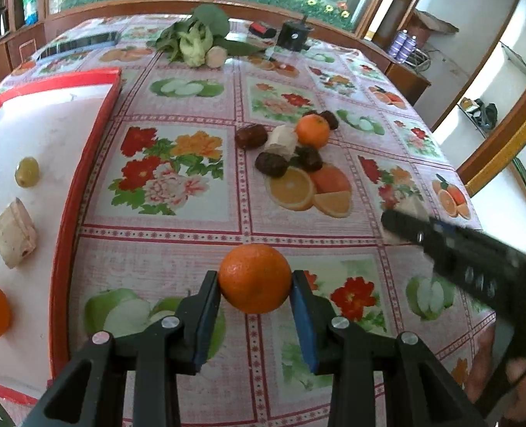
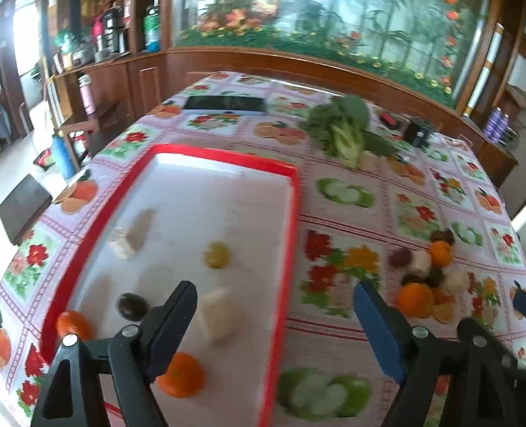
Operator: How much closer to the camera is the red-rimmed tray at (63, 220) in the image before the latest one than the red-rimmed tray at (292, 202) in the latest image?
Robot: 145 mm.
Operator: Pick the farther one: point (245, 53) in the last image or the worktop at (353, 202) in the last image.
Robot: Point (245, 53) in the last image.
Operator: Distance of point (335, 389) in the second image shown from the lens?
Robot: About 146 mm.
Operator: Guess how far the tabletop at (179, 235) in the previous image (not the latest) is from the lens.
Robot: About 147 mm.
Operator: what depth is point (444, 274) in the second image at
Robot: About 227 mm.
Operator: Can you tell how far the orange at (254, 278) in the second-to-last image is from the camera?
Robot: About 100 mm.
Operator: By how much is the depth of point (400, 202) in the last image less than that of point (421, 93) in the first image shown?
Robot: 920 mm.
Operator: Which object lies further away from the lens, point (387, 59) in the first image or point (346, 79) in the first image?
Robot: Point (387, 59) in the first image.
